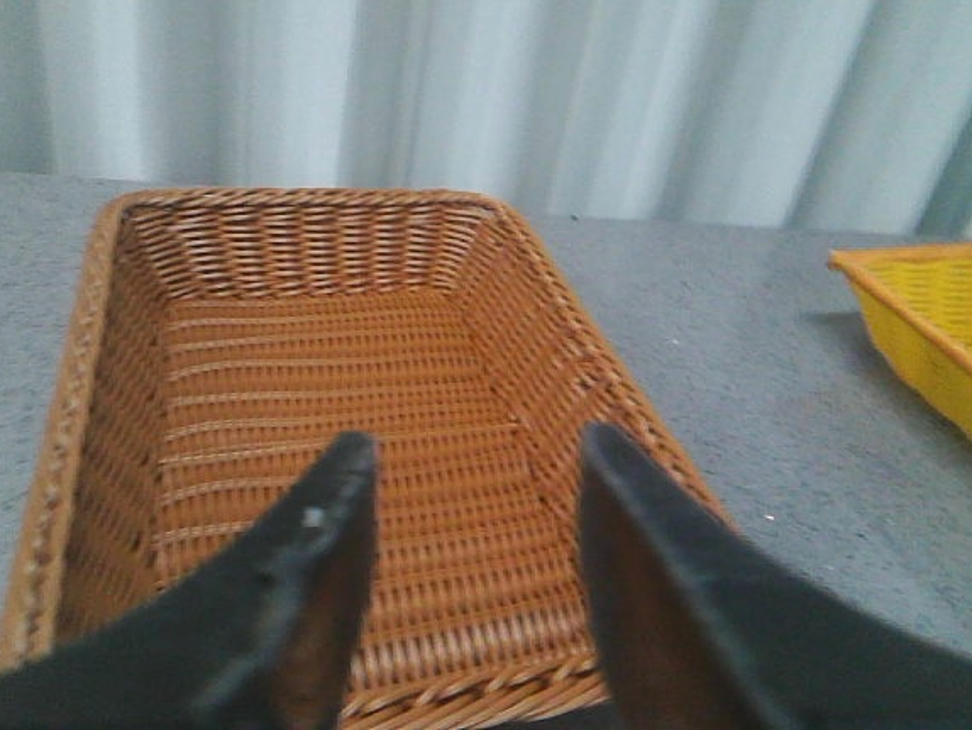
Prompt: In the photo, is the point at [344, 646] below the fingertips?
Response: Yes.

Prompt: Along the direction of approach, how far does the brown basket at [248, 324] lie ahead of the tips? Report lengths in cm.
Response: Approximately 32.3 centimeters.

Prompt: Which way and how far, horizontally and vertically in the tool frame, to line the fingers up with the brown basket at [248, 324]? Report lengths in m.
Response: 0.119 meters to the left, 0.105 meters down.

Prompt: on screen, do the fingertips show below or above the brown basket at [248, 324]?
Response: Below.

